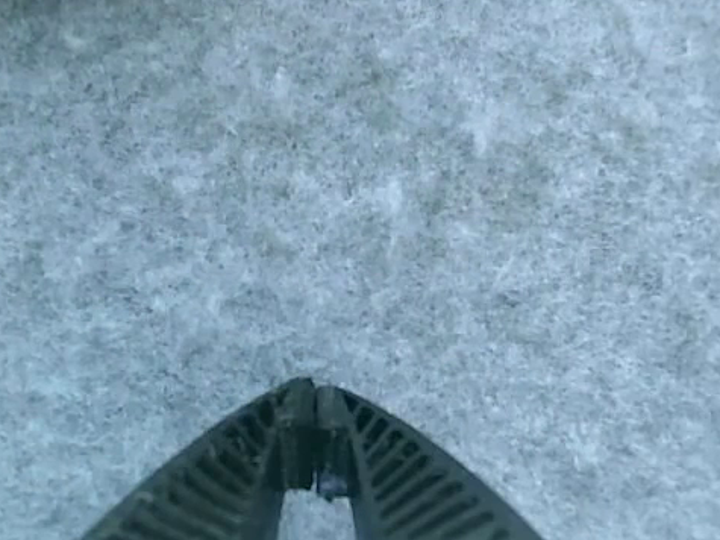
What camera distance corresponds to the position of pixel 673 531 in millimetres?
129

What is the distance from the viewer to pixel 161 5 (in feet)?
0.536

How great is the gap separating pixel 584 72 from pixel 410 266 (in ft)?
0.186

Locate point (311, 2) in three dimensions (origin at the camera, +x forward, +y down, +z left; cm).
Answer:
(15.8, -6.1, 1.1)

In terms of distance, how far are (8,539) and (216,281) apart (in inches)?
2.70

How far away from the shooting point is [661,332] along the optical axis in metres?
0.135

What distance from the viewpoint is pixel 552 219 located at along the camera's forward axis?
14.2 cm

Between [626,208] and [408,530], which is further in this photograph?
[626,208]

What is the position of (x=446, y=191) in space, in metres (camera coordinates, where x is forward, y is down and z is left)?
(0.146, -0.017, -0.019)

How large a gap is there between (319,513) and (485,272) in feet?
0.192

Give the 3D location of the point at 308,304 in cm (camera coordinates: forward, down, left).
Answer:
(14.7, 0.7, 1.1)

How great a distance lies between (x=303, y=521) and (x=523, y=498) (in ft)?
0.142

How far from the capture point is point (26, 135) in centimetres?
16.3

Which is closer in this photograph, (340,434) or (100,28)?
(340,434)

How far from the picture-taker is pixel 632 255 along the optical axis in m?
0.138

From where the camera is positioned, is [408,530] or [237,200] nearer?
[408,530]

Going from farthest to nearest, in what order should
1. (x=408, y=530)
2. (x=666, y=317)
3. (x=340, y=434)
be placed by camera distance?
(x=666, y=317) > (x=340, y=434) > (x=408, y=530)

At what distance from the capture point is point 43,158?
161mm

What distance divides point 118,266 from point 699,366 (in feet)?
0.408

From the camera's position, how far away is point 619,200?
141 millimetres

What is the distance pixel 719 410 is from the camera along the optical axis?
0.430 ft

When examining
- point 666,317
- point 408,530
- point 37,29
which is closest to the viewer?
point 408,530

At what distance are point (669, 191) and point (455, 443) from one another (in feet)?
0.226
